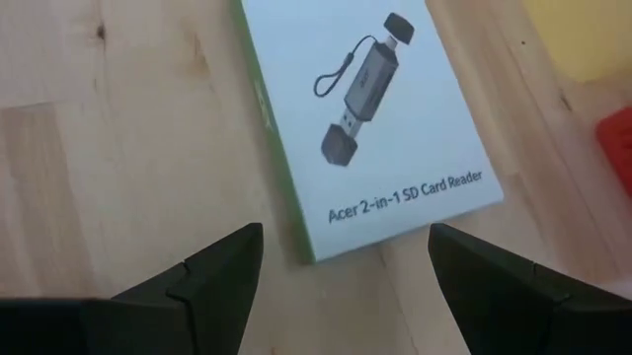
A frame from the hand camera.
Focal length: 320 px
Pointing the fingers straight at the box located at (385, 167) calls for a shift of one centimetre to the right and two centimetres up.
